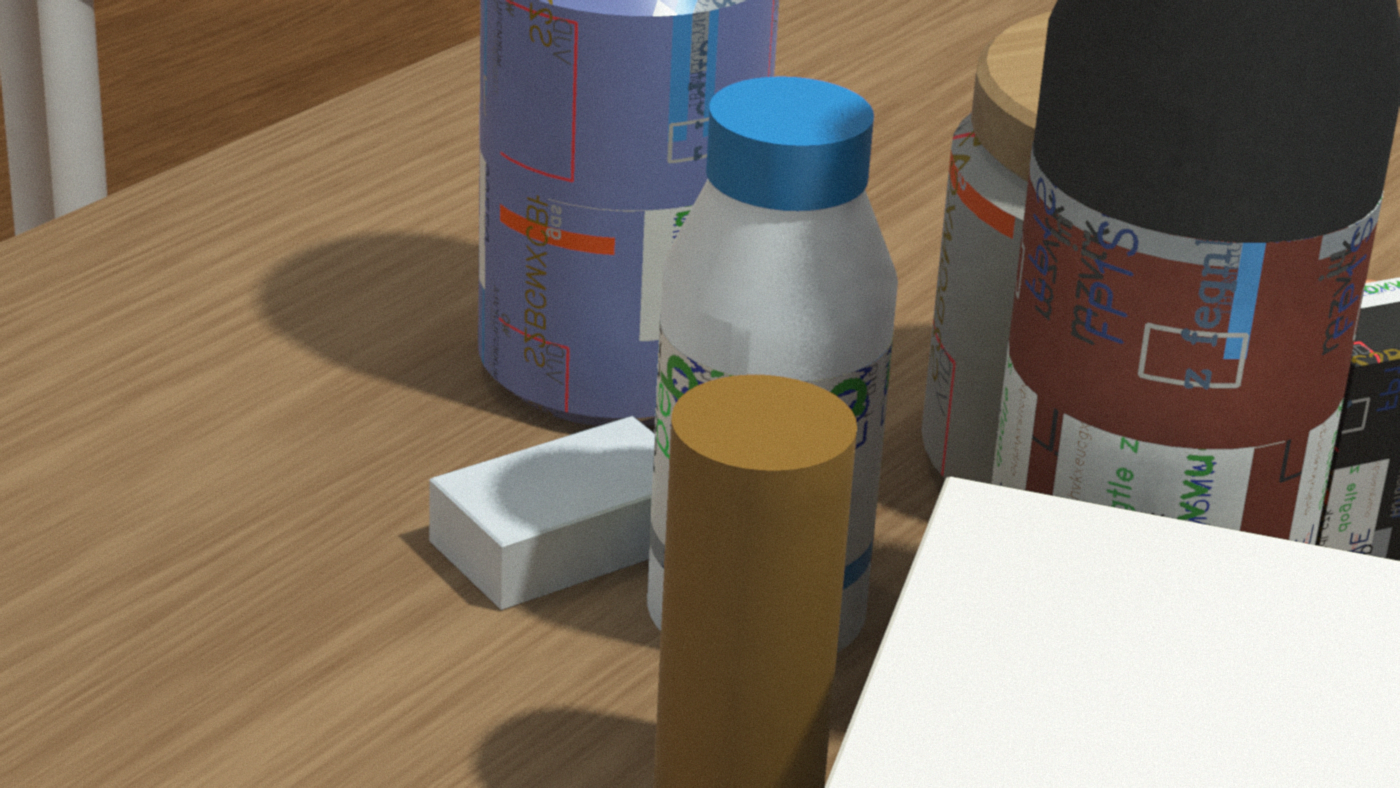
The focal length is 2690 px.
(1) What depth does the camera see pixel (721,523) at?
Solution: ~44.6 cm.
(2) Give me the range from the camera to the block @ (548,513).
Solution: ~54.0 cm.
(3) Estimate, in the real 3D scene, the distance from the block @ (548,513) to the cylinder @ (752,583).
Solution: ~9.9 cm.
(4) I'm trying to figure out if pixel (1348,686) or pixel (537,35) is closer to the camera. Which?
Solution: Pixel (1348,686).
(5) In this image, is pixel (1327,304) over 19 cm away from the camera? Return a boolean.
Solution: True
